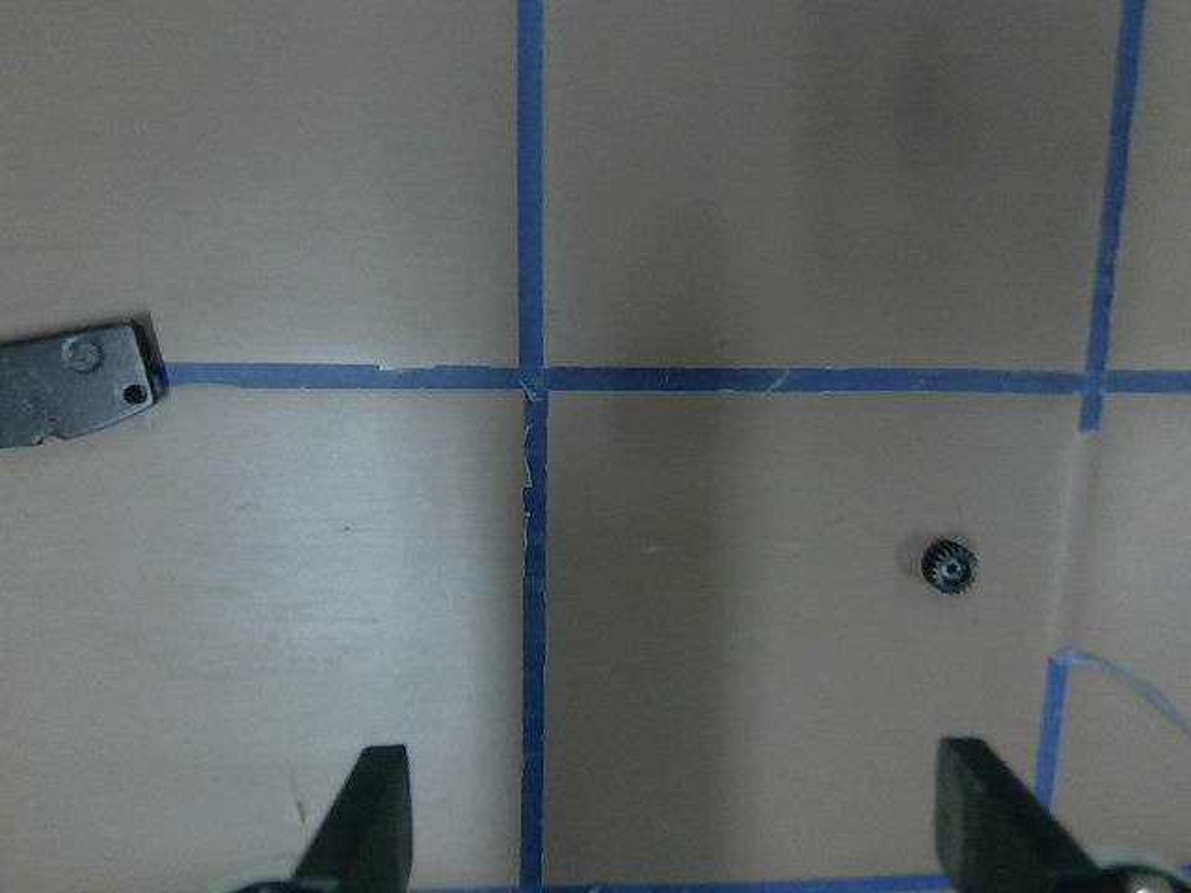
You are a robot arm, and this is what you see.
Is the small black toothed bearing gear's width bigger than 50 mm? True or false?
false
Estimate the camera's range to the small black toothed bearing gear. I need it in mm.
379 mm
